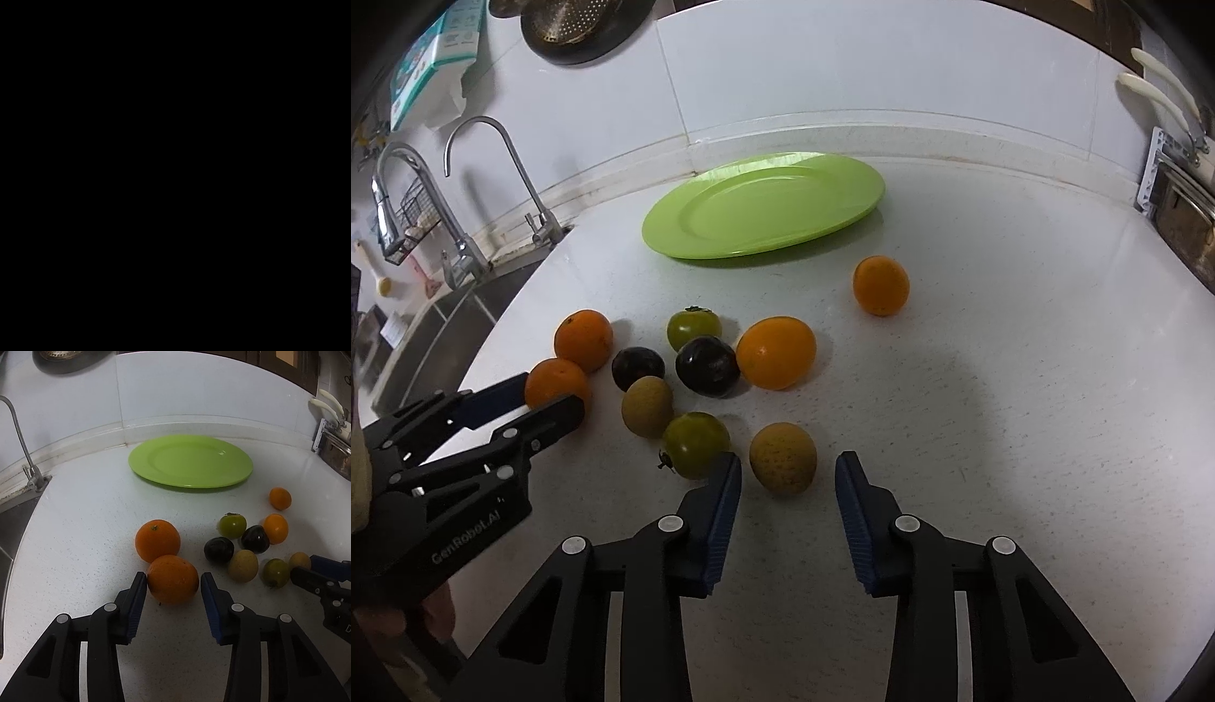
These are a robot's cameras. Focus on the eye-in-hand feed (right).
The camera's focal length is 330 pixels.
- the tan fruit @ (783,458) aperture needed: 25 mm
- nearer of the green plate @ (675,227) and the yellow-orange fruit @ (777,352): The yellow-orange fruit
